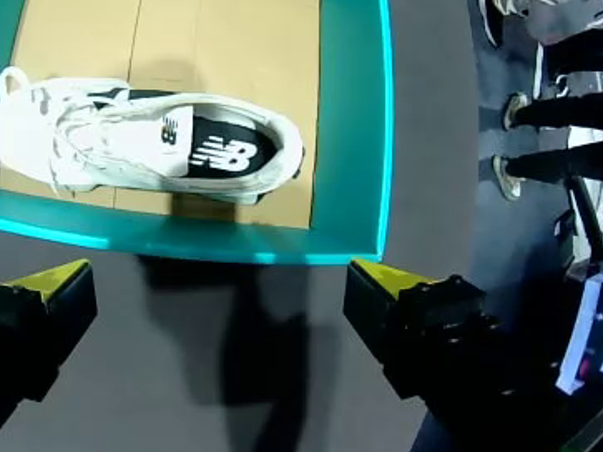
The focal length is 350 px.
- In terms of depth, which comes first from the camera: the spot at <482, 103> or the spot at <429, 250>?
= spot at <429, 250>
- I need to know which is nearer the camera, the spot at <208, 225> or the spot at <137, 145>.
= spot at <137, 145>
- Range to the spot at <110, 82>? I need it in centimeters. Just the number.
= 25.7
- Of the spot at <185, 223> and the spot at <502, 10>, which is a longer way from the camera?
= spot at <502, 10>
- Can you estimate how far the spot at <185, 223> is from the spot at <208, 225>? I need it in centimeters. Just the number.
= 2.2
